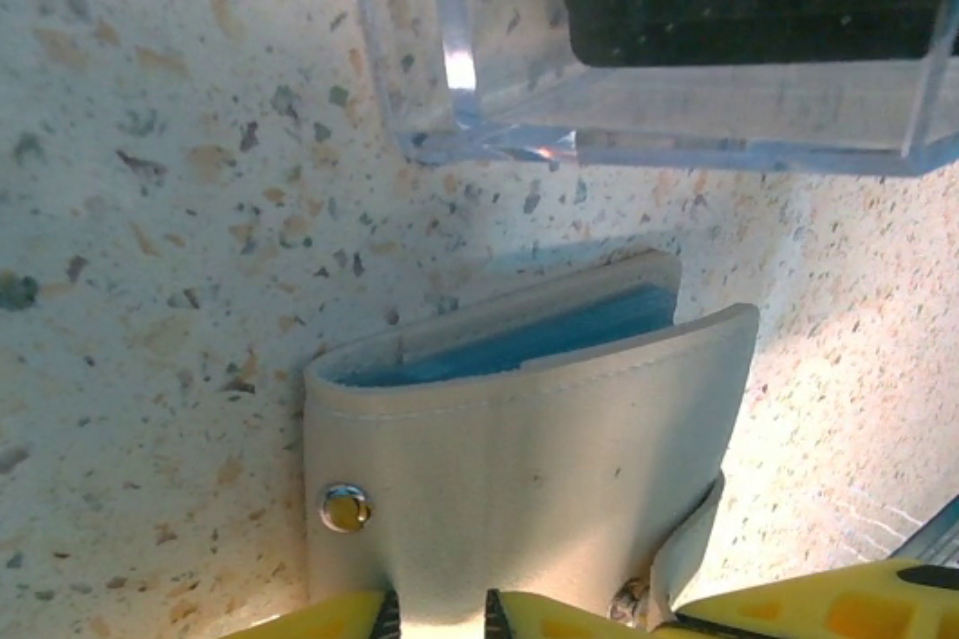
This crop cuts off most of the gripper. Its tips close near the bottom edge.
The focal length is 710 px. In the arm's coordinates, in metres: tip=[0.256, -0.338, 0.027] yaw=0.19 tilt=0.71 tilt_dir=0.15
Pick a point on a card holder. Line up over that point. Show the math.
Card holder: pixel (549, 459)
Going straight down, the gripper lands at: (435, 620)
Error right in the picture ≈ 0.018 m
Error up in the picture ≈ 0.019 m
Picture right, in the arm's axes = (cos(yaw), sin(yaw)) = (cos(0.19), sin(0.19)) = (0.982, 0.189)
Picture up, in the arm's axes = (-sin(yaw), cos(yaw)) = (-0.189, 0.982)
Move = error right · picture right + error up · picture up = 0.018 · (0.982, 0.189) + 0.019 · (-0.189, 0.982) = (0.014, 0.022) m
New position = tip + move = (0.256, -0.338) + (0.014, 0.022) = (0.270, -0.316) m
Distance to move = √(0.014² + 0.022²) = 0.026 m
Lined up to begin with (within 0.02 m)? 0.026 ≥ 0.02, so no
